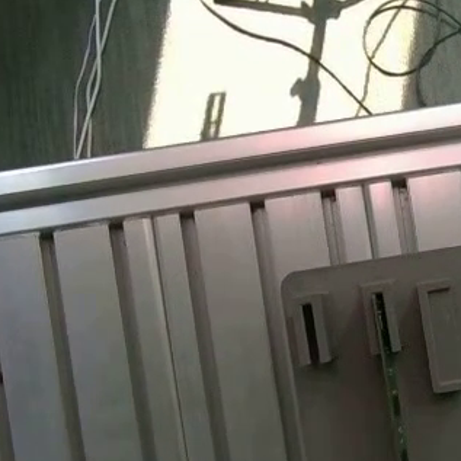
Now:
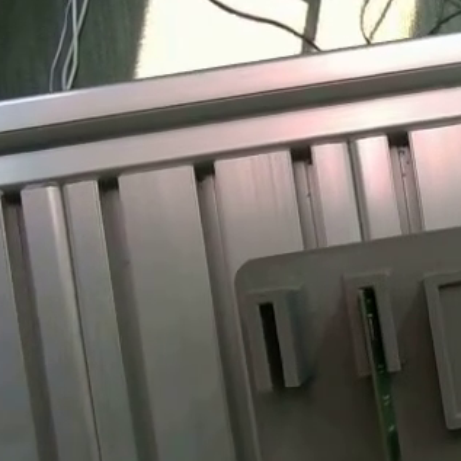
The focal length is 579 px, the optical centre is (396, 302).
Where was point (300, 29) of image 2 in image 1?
[307, 49]
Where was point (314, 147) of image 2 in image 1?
[338, 189]
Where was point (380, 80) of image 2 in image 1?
[385, 140]
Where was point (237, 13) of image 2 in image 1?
[249, 34]
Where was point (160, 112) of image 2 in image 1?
[225, 163]
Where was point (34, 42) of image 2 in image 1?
[60, 61]
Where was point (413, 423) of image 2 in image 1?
[410, 390]
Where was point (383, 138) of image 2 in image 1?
[388, 183]
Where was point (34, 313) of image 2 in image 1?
[131, 310]
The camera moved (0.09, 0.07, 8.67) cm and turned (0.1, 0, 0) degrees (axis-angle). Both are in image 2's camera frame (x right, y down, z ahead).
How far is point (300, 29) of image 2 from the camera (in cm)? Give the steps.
In image 1: (307, 49)
Lens distortion: small
With the camera's turn undone = (307, 49) rotated by (-0.1, 0, 0) degrees = (307, 50)
Disparity in y = 50 − 29 = 21 px
Pixels from centre = 50 − 302 = -252 px
Depth = (focal length × move down − pixels from centre × move ahead) ÷ disparity = (579 × 0.07 − (-252) × 8.67) ÷ 21 = (40.53 − (-2184.84)) ÷ 21 = 2225.37 ÷ 21 = 106.0 cm
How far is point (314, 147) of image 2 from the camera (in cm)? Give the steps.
In image 1: (338, 189)
Lens distortion: small
With the camera's turn undone = (338, 189) rotated by (-0.1, 0, 0) degrees = (338, 190)
Disparity in y = 190 − 147 = 43 px
Pixels from centre = 190 − 302 = -112 px
Depth = (focal length × move down − pixels from centre × move ahead) ÷ disparity = (579 × 0.07 − (-112) × 8.67) ÷ 43 = (40.53 − (-971.04)) ÷ 43 = 1011.57 ÷ 43 = 23.5 cm
